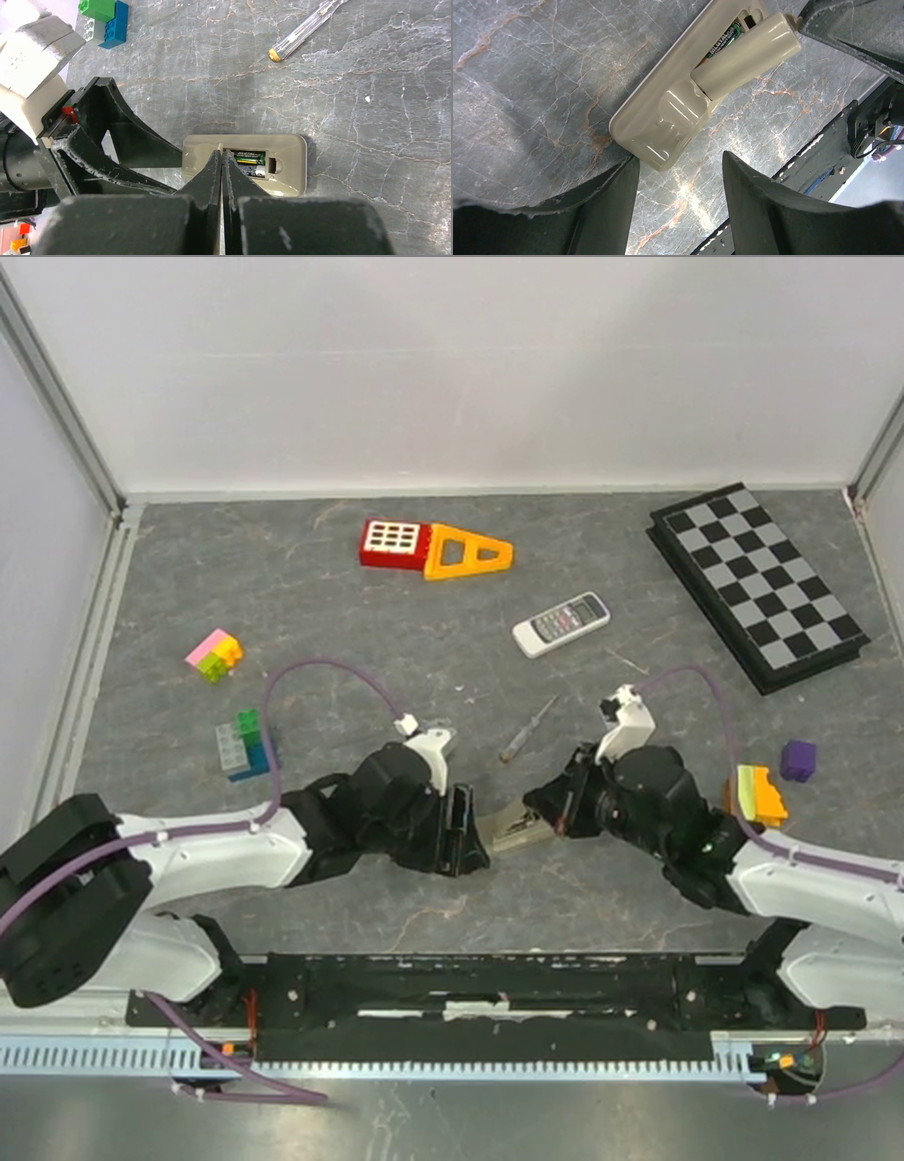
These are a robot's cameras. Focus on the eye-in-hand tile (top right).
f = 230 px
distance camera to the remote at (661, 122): 130 millimetres
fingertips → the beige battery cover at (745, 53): 74 millimetres
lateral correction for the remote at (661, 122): Left
